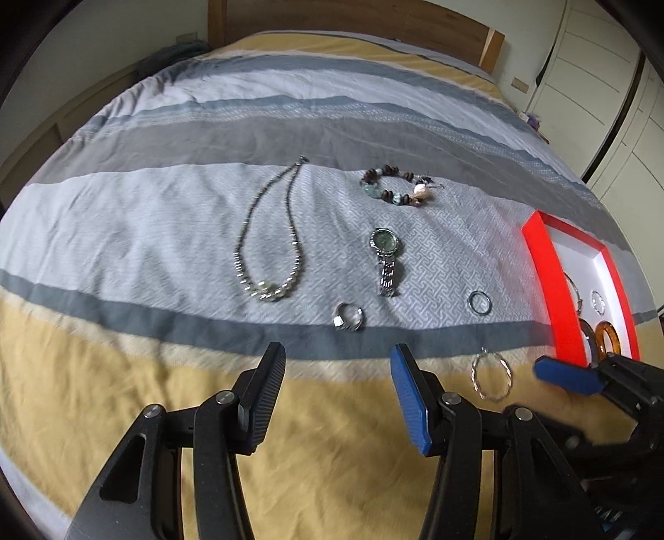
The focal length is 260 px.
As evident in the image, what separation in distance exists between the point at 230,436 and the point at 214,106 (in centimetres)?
51.2

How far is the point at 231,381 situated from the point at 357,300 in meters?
0.10

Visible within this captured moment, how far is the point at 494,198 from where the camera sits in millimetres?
280

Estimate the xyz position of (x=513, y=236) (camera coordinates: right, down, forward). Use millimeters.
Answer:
(205, -54, 245)

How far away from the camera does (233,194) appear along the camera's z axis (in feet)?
0.72

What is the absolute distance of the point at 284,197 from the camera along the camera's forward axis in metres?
0.22

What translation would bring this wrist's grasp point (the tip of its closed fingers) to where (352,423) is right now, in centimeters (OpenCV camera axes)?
(0.9, 4.8, 0.3)

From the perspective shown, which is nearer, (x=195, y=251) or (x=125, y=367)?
(x=125, y=367)

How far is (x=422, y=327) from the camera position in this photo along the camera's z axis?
0.565 feet

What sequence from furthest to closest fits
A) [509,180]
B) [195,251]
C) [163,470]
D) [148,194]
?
[509,180] > [148,194] > [195,251] > [163,470]

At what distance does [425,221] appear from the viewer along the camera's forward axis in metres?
0.23

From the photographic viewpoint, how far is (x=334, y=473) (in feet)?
0.38

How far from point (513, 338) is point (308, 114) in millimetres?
408

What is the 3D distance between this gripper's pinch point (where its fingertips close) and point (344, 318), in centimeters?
4.0

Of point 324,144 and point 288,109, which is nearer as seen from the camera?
point 324,144

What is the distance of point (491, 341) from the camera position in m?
0.17

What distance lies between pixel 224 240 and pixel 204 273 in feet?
0.11

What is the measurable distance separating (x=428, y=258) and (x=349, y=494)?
0.601 feet

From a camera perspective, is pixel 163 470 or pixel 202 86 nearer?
pixel 163 470

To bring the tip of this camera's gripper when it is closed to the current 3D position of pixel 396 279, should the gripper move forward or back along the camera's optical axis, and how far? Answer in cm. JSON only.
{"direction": "forward", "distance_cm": 6.0}

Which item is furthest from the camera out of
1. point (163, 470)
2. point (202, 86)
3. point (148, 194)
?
point (202, 86)

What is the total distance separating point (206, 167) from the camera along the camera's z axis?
24.2 centimetres

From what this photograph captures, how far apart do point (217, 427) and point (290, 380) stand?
3.34 inches

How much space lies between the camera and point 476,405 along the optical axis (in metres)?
0.14

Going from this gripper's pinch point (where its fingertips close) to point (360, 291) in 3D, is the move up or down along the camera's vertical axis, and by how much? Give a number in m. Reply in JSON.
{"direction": "up", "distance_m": 0.028}

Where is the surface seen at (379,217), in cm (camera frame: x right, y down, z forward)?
(3.8, -5.9, 22.2)

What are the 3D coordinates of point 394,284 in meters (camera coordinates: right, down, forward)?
(0.043, 0.001, 0.188)
